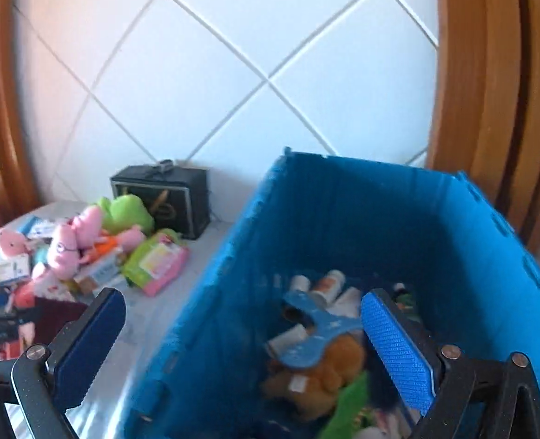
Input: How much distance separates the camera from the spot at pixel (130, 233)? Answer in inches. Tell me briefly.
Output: The spot at pixel (130, 233) sits 25.8 inches from the camera.
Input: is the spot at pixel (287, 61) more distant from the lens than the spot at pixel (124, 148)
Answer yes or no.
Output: no
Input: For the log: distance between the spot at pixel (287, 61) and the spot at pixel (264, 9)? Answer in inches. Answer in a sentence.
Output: The spot at pixel (287, 61) and the spot at pixel (264, 9) sit about 5.8 inches from each other.
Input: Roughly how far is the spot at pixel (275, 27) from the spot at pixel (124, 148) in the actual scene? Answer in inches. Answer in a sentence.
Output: The segment joining the spot at pixel (275, 27) and the spot at pixel (124, 148) has a length of 23.2 inches.
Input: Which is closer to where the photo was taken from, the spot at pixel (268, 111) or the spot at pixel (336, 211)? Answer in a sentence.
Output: Out of the spot at pixel (268, 111) and the spot at pixel (336, 211), closest to the camera is the spot at pixel (336, 211).
